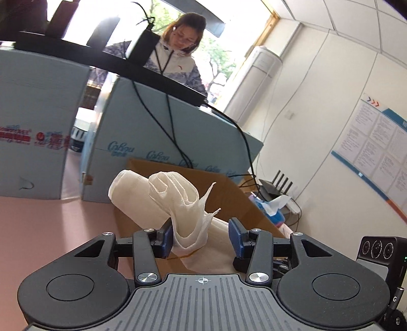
closer: point (131, 203) or the pink table seen at (51, 229):
point (131, 203)
point (316, 195) camera distance:
154 cm
viewer distance to point (360, 147):
125 cm
